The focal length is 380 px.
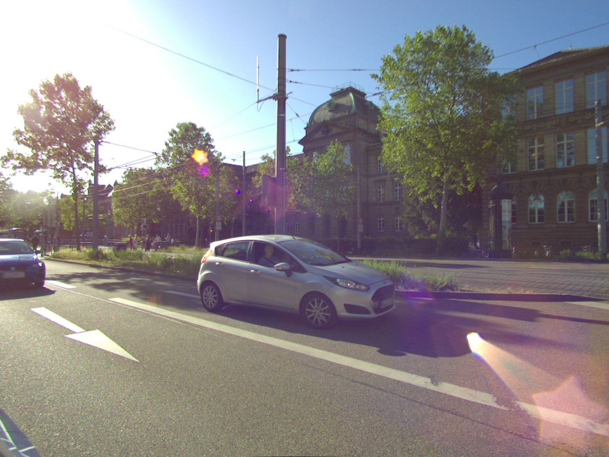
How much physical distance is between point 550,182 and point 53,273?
3703 centimetres

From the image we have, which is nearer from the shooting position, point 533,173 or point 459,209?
point 533,173

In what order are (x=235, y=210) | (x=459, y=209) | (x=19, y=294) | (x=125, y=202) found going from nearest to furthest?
(x=19, y=294)
(x=459, y=209)
(x=235, y=210)
(x=125, y=202)

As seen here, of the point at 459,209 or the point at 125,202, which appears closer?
the point at 459,209

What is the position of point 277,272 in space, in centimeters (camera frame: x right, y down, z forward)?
(-45, 70, 629)

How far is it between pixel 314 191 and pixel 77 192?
737 inches

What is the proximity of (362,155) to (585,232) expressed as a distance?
36337 mm

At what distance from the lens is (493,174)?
121ft

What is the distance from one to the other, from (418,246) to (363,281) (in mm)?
26409

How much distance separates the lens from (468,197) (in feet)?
127

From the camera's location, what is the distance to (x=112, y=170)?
26.3 meters

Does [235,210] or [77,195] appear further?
[235,210]

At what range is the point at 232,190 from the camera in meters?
46.8

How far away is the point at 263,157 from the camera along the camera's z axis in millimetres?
42101

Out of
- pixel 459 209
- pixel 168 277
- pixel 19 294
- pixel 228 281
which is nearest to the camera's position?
pixel 228 281

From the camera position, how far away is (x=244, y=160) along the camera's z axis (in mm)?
46972

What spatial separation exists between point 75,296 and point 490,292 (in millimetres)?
10172

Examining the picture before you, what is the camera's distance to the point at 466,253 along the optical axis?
28.5 m

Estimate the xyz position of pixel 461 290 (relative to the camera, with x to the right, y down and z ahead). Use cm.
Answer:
(362, 138, 886)

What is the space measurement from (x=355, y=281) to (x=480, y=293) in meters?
3.73

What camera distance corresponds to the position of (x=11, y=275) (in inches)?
435

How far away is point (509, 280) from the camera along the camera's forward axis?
11443 mm

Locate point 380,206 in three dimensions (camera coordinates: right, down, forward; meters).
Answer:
(12.24, -3.40, 61.77)
